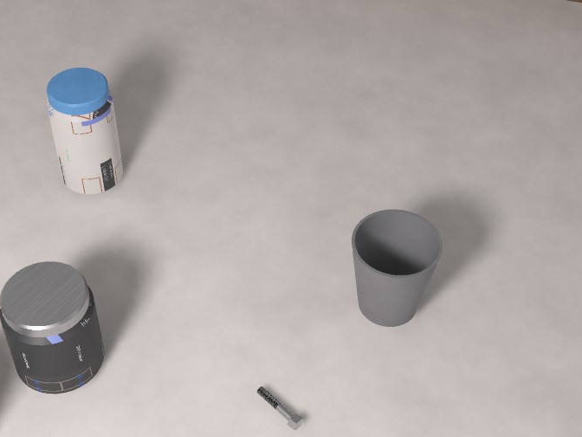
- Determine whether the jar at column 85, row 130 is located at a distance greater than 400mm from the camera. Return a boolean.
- true
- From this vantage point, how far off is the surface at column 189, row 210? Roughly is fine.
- 1078mm
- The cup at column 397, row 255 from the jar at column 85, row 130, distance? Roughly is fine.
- 343mm
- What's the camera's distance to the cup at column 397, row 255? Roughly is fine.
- 991mm
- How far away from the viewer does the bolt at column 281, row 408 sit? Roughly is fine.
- 901mm
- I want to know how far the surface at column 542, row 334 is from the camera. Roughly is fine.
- 976mm
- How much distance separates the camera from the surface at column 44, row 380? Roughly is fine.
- 894mm
